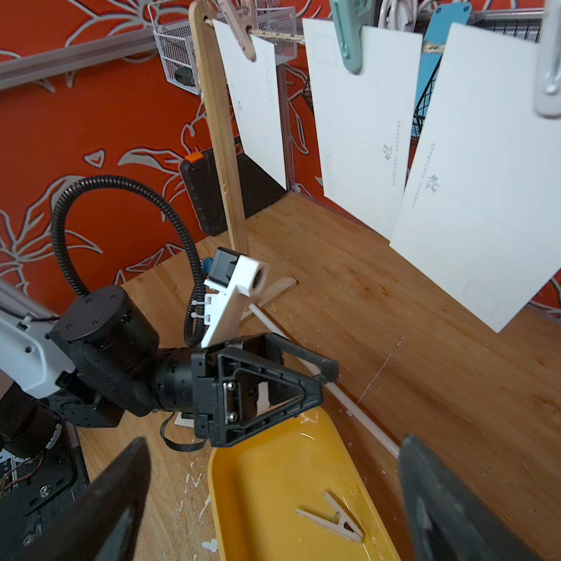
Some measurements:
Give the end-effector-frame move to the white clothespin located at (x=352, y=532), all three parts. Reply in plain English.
87 millimeters right, 326 millimeters down and 139 millimeters forward to reach the white clothespin located at (x=352, y=532).
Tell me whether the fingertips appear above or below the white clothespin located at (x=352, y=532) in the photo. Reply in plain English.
In the photo, the fingertips are above the white clothespin located at (x=352, y=532).
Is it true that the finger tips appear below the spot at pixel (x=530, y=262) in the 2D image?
Yes.
